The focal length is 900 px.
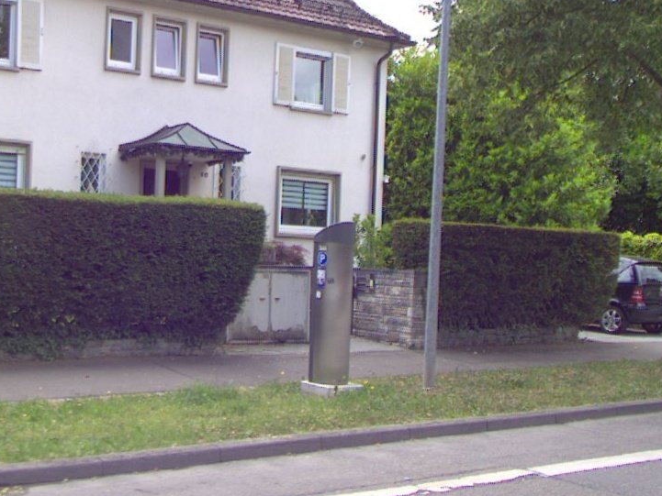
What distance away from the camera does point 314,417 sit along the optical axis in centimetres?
823

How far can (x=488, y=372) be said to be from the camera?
11710 mm

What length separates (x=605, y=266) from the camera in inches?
702

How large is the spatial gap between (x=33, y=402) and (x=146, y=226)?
12.1ft

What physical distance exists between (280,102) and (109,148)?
4601 millimetres

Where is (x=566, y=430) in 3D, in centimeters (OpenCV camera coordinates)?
(211, 162, 881)

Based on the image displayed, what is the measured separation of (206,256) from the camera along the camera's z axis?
38.7 ft

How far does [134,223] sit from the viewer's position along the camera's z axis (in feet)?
36.4

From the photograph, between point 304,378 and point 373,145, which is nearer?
point 304,378

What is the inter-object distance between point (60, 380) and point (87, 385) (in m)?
0.41

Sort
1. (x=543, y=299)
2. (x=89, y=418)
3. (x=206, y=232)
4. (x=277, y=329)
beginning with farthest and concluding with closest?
(x=543, y=299) > (x=277, y=329) > (x=206, y=232) > (x=89, y=418)

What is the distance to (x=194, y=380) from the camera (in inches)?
365

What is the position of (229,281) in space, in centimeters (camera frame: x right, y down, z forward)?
(-138, 43, 1212)

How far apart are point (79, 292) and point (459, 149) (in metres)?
16.6

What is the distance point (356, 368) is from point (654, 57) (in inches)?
303

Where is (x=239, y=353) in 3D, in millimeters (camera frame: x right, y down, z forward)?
(-1247, 1356, 12072)

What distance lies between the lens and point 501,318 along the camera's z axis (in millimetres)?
16028

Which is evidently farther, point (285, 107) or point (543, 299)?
point (285, 107)

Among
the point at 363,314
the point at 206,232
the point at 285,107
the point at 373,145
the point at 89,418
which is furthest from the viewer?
the point at 373,145

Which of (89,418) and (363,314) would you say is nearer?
(89,418)

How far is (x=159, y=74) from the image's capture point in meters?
19.6

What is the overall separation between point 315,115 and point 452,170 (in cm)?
537

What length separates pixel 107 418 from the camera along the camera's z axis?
763 cm
